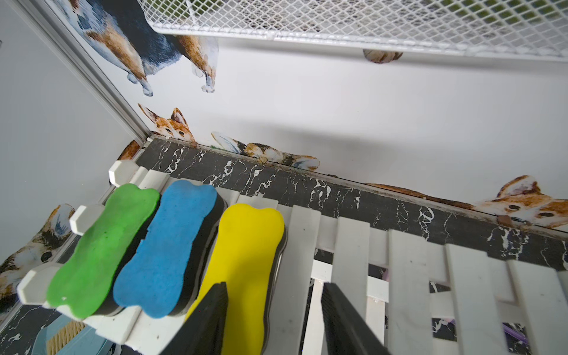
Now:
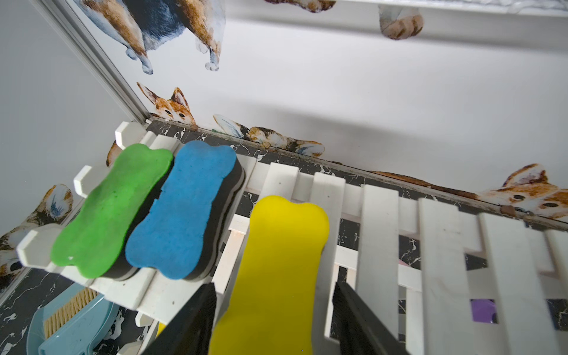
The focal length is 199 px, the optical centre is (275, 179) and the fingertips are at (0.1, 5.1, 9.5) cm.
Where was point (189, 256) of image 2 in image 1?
[170, 296]
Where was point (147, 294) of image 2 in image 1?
[134, 328]
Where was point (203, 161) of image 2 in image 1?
[186, 201]
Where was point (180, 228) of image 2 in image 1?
[163, 268]
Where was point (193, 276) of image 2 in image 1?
[175, 312]
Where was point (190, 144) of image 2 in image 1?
[177, 183]
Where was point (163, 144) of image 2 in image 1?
[153, 180]
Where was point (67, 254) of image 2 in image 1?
[61, 294]
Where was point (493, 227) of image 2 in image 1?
[457, 259]
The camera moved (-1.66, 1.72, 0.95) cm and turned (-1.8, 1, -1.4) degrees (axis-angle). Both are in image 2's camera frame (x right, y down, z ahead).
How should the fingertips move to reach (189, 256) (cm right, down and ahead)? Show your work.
Match in image 1: (170, 296)
Lens distortion: small, but non-square pixels can throw off triangulation
Depth: about 9.2 cm
Right of the camera: about -4.0 cm
Down from the camera: about 3.3 cm
From the fingertips = (right, down, depth) - fingertips = (-4.0, 3.3, 9.2) - (0.1, 5.1, 9.5) = (-4.1, -1.8, -0.3) cm
Would closing now pinch that exact spot? maybe
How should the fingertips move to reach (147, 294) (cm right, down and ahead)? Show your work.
Match in image 1: (134, 328)
Lens distortion: small, but non-square pixels can throw off triangulation
Depth: about 10.7 cm
Right of the camera: about -6.9 cm
Down from the camera: about 5.7 cm
From the fingertips = (right, down, depth) - fingertips = (-6.9, 5.7, 10.7) - (0.1, 5.1, 9.5) = (-7.0, 0.6, 1.2) cm
Would closing now pinch that exact spot? no
